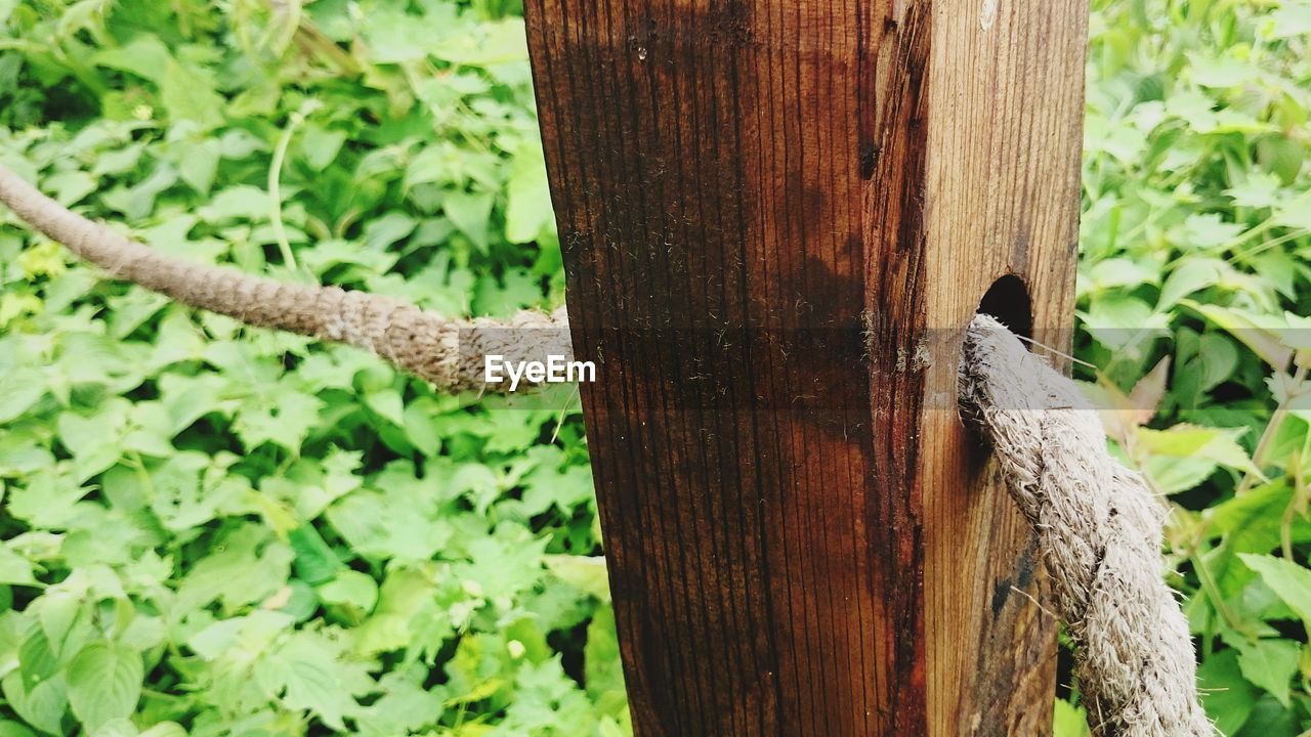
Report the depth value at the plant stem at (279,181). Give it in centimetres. 78.7 centimetres
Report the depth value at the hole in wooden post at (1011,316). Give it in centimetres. 33.3 centimetres
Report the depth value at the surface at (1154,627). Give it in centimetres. 28.2 centimetres
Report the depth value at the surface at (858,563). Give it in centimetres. 28.0 centimetres
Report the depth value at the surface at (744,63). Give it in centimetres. 24.6 centimetres
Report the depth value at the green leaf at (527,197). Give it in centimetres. 66.6 centimetres
